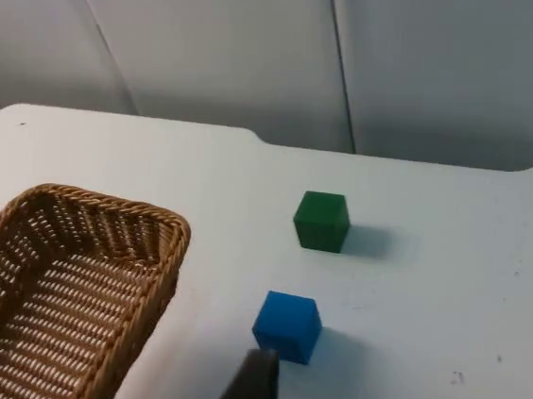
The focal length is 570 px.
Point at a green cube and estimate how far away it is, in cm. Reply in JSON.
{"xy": [321, 222], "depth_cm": 64.8}
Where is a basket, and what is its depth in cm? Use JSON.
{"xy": [77, 296], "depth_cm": 57.9}
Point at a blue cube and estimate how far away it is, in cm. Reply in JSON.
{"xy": [288, 324], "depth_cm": 55.7}
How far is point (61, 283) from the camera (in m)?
0.594
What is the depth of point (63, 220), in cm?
59.1
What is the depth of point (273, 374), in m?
0.103
